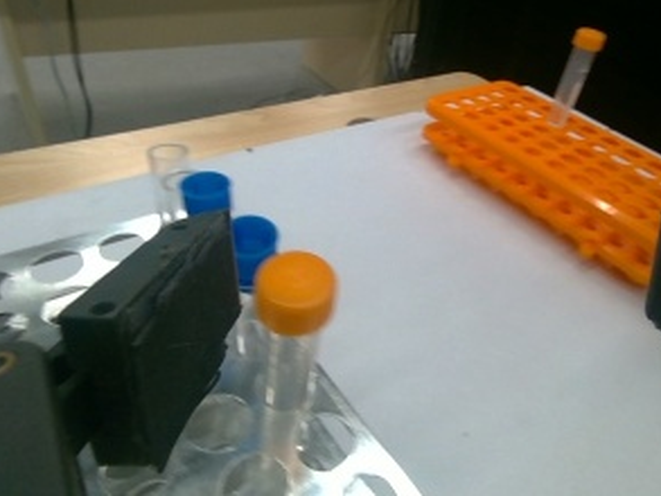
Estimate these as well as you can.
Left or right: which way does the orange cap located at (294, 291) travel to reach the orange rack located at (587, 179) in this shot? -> right
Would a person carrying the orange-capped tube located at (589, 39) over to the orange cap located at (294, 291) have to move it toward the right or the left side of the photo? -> left
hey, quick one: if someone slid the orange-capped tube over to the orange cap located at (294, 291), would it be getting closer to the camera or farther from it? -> closer
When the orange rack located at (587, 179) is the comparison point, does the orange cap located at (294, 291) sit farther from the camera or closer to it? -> closer
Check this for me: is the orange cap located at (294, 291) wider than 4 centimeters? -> no
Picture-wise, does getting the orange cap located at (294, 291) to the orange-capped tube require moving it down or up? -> up
